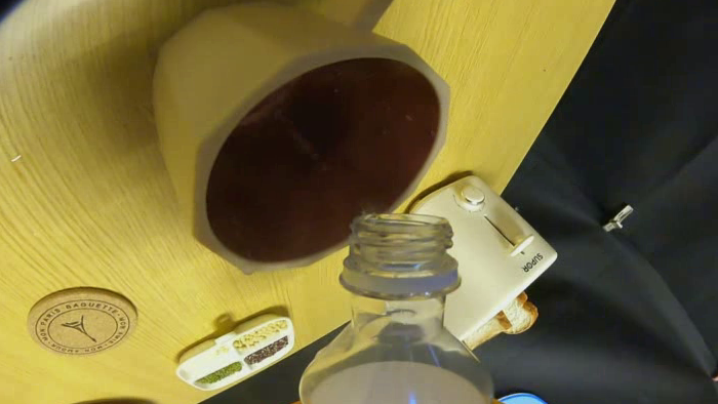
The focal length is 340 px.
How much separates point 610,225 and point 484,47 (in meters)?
0.883

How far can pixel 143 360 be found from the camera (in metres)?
0.256

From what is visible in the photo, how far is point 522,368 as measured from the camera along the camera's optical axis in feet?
1.879

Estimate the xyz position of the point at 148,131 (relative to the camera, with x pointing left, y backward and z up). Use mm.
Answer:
(109, -147, 47)

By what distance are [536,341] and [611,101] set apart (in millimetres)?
785

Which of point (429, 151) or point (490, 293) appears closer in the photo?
point (429, 151)

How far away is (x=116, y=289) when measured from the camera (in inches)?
7.47

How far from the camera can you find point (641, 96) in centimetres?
64.4

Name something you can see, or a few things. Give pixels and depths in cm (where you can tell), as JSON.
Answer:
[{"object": "white toaster", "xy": [494, 249], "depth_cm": 32.2}, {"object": "counter", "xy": [43, 152]}, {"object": "cup", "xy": [300, 131]}, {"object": "bottle", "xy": [397, 377], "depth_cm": 7.9}, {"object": "round cork coaster", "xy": [82, 321]}]

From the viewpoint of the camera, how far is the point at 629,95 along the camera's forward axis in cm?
67.1

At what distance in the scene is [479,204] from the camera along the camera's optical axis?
361mm

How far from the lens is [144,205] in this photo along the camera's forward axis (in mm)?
173

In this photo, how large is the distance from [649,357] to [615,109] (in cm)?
82.0

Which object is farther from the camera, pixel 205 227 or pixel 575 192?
pixel 575 192

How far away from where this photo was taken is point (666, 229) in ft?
2.280

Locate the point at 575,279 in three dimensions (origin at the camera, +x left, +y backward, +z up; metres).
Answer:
(-0.574, -0.735, -0.216)

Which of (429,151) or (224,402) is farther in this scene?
(224,402)

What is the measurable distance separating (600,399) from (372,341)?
844 millimetres
